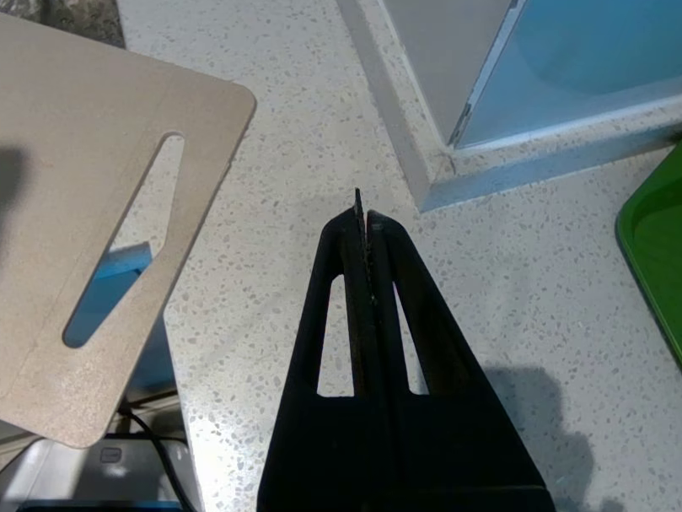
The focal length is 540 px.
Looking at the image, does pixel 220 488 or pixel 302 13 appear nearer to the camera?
pixel 220 488

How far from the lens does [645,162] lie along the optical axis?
40.7 cm

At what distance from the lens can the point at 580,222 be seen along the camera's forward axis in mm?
382

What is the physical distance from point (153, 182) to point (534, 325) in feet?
0.859

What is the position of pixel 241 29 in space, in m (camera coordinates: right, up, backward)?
(-0.078, 0.176, -0.411)

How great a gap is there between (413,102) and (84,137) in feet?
0.722

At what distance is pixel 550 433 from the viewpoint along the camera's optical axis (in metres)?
0.322

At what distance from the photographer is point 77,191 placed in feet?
1.108

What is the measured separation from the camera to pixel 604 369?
34.0cm

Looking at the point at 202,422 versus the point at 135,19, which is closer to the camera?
the point at 202,422

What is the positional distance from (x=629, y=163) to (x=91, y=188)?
0.381m

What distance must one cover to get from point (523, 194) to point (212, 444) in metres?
0.267

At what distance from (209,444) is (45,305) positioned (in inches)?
5.02

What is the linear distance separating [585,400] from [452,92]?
20.1cm

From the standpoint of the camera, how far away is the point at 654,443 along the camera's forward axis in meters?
0.325

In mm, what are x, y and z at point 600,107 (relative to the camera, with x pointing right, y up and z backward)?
(169, 97, -358)

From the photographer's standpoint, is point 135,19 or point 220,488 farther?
point 135,19

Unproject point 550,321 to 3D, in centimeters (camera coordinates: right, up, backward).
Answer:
(13.2, -4.1, -34.9)

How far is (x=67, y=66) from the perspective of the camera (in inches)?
14.38

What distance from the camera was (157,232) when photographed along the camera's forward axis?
1.105 ft

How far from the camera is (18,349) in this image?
0.982ft
